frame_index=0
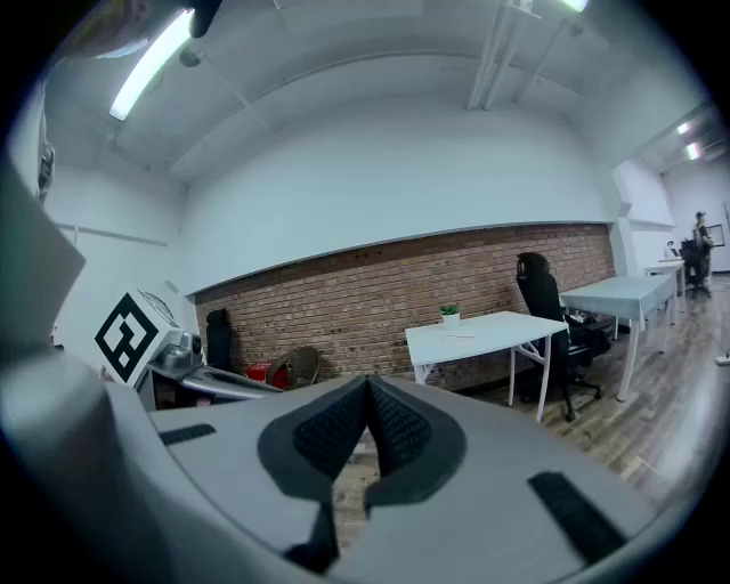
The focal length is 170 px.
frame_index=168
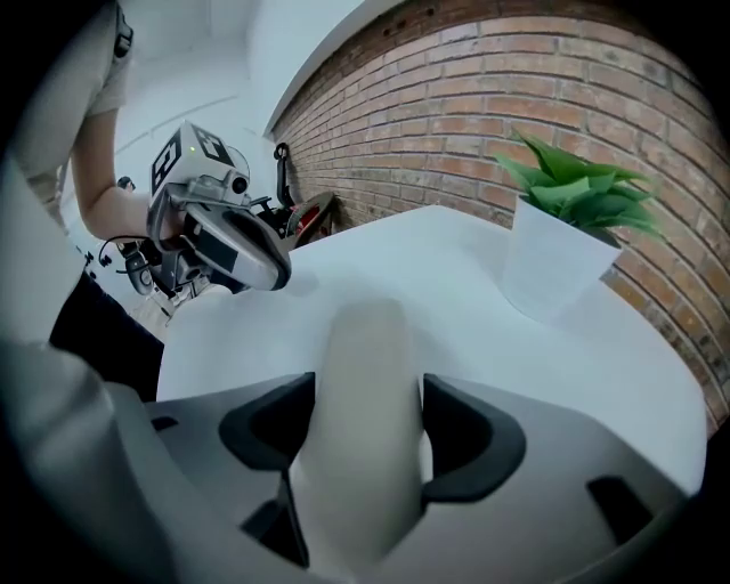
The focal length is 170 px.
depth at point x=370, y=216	90 centimeters
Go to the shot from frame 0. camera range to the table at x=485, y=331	82 centimeters
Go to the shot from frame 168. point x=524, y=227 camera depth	11 centimeters
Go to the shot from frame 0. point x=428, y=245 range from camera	137 centimeters
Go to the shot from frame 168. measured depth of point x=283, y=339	15 centimeters
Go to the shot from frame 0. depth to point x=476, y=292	131 centimeters
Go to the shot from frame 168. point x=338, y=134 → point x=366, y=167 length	32 centimeters
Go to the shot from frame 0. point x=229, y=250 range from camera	151 centimeters
